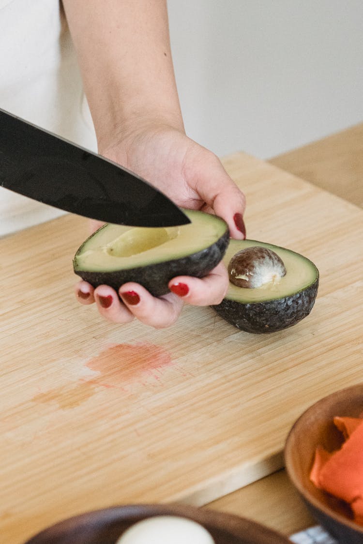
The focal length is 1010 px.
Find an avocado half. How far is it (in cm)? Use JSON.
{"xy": [152, 253], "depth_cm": 65.4}
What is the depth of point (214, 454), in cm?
61.8
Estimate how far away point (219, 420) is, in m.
0.64
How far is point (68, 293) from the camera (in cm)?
77.9
